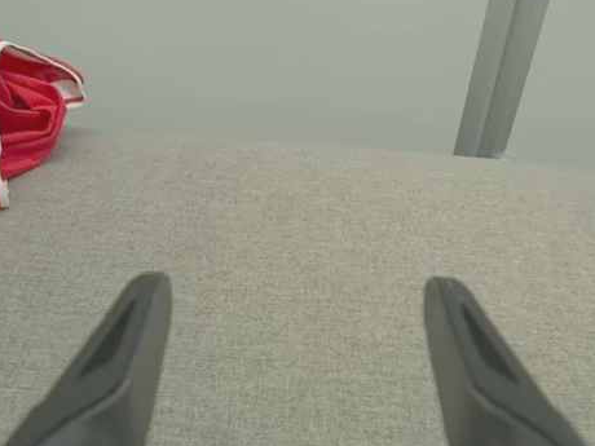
the point at (73, 167) or the point at (228, 42) in front = The point at (73, 167)
depth at the point at (585, 243) = 36.7 cm
the point at (158, 54) behind the point at (199, 169) (depth) = 34.1 cm
the point at (272, 305) or the point at (159, 115) in front = The point at (272, 305)
Euclidean the point at (585, 243)–the point at (228, 42) = 51.1 cm
direct distance the point at (272, 305)–the point at (159, 115) = 55.8 cm
the point at (199, 169) / the point at (158, 54) distance = 39.2 cm
